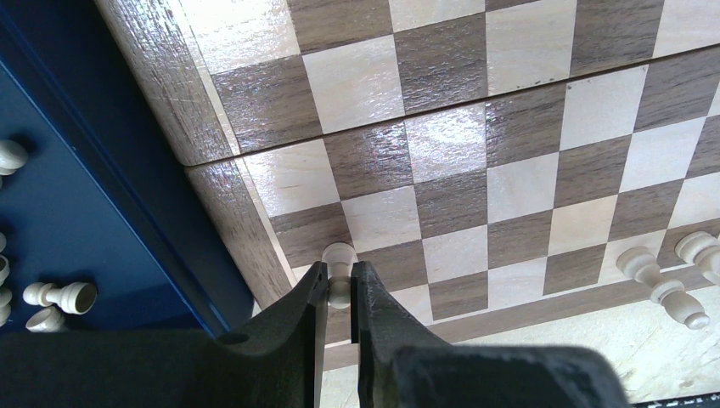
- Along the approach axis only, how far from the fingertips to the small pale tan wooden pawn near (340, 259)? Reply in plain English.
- Approx. 0.8 cm.
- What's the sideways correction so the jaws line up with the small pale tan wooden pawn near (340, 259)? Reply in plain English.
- Around 0.3 cm left.
